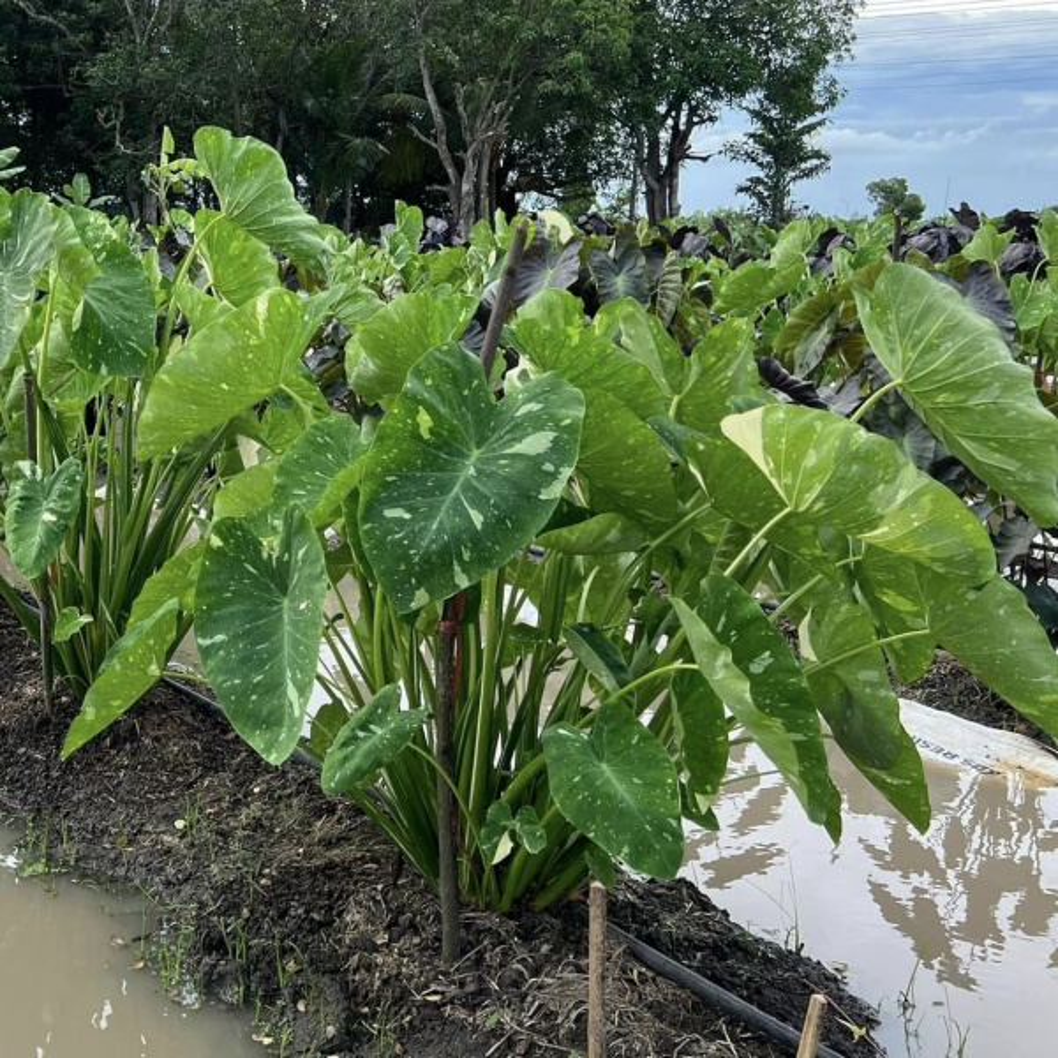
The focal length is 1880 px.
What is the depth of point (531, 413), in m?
2.48
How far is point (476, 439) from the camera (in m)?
2.51
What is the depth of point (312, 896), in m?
3.34
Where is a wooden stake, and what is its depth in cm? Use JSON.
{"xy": [450, 665], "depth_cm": 280.1}
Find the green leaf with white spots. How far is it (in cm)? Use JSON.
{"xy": [863, 489], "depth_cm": 242.5}
